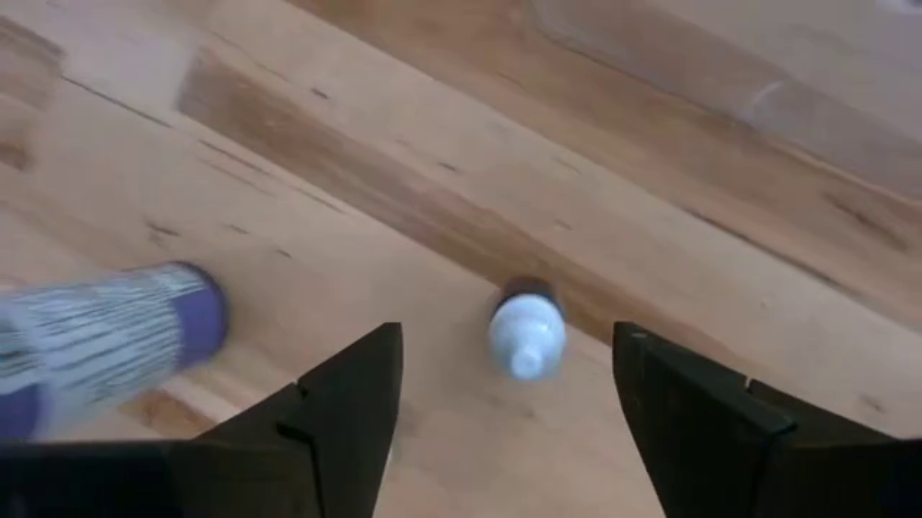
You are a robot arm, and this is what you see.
Operator: If the photo were flipped vertically, which side would the purple bottle seen at x=101, y=337 be on, left or right?
Robot: left
Operator: After a vertical flip of this frame, where would the purple bottle seen at x=101, y=337 appear: left or right?
Robot: left
